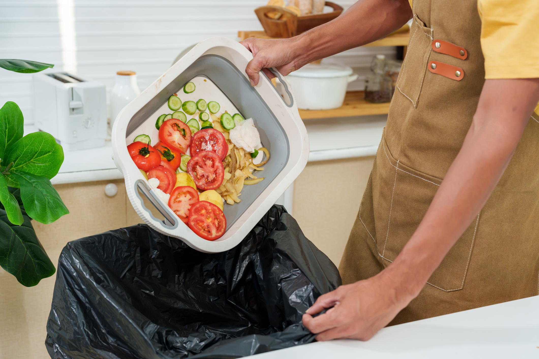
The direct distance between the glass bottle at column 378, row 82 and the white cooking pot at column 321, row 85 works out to 0.8 feet.
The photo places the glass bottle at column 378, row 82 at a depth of 6.2 feet.
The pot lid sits 5.7 feet from the camera.
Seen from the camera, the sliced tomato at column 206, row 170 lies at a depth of 4.0 feet.
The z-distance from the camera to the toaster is 5.0 feet.
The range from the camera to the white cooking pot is 5.7 feet.
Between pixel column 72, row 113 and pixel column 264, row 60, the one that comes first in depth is pixel column 264, row 60.
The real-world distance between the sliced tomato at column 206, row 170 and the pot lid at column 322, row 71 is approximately 2.1 feet.
